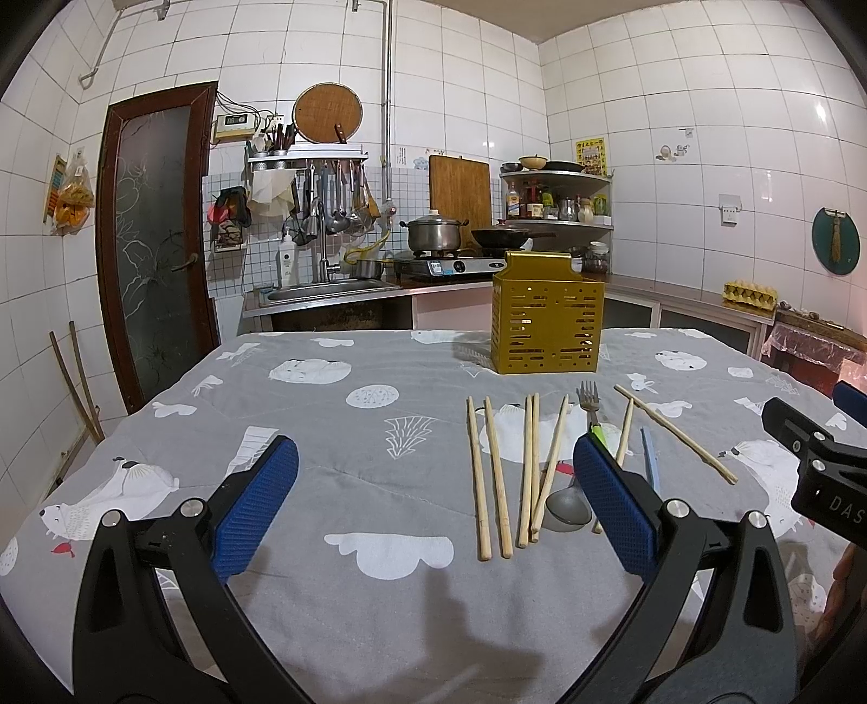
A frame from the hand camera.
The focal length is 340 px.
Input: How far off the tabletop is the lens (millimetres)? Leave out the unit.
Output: 178
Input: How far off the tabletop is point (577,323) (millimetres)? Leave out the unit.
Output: 67
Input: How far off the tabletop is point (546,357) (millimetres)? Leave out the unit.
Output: 18
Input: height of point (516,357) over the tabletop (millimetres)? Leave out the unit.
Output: 18
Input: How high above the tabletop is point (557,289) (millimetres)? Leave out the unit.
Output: 113
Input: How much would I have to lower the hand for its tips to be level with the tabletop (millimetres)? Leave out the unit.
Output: 104
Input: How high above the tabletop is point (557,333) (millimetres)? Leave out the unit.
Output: 52
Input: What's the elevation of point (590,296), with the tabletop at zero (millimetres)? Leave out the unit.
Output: 105
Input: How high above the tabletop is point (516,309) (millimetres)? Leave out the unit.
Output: 84
